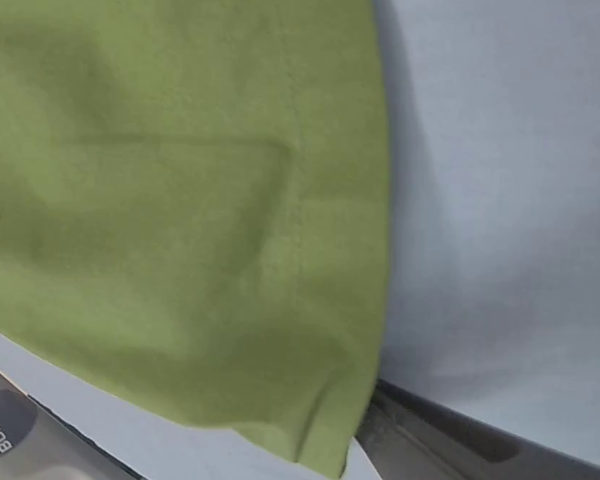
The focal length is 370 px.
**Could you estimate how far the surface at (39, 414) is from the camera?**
Approximately 211 mm.

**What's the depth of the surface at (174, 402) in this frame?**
Roughly 91 mm.

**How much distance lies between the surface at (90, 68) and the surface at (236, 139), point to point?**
Estimated: 58 mm.

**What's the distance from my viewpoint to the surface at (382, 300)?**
It's about 81 mm away.

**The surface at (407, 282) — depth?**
It's about 81 mm away.

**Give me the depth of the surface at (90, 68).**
About 94 mm from the camera.

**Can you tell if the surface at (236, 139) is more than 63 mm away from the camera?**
yes

